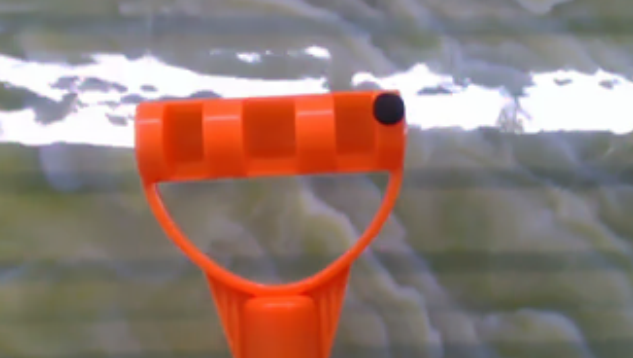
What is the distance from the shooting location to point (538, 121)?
0.41 metres

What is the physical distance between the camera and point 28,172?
1.226ft

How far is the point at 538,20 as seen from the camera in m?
0.43

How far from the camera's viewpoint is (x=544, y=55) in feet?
1.40

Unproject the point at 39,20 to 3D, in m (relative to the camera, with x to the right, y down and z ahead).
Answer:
(-0.127, -0.072, 0.404)

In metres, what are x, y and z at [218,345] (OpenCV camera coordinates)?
(-0.040, 0.067, 0.352)

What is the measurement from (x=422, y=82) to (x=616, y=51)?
0.10m

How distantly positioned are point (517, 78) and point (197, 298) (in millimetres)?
184

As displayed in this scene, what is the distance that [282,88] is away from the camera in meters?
0.40

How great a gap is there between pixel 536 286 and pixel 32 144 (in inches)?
8.90

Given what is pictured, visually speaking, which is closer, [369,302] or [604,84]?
[369,302]

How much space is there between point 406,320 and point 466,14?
0.16 m

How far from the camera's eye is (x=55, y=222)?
36.6 centimetres

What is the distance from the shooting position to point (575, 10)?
0.44 meters

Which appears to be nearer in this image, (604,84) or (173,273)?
(173,273)

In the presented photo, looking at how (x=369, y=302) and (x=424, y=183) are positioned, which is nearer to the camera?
(x=369, y=302)

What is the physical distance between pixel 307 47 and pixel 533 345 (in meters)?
0.17

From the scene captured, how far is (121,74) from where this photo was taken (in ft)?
1.30

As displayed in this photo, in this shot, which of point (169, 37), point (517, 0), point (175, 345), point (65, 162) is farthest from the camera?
point (517, 0)

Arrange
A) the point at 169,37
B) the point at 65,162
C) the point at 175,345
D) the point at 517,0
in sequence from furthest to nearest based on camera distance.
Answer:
the point at 517,0
the point at 169,37
the point at 65,162
the point at 175,345

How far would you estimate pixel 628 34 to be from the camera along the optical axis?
43.6 cm

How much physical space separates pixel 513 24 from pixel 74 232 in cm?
22.9

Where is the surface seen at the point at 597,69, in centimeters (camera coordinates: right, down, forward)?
(13.4, -5.2, 42.6)
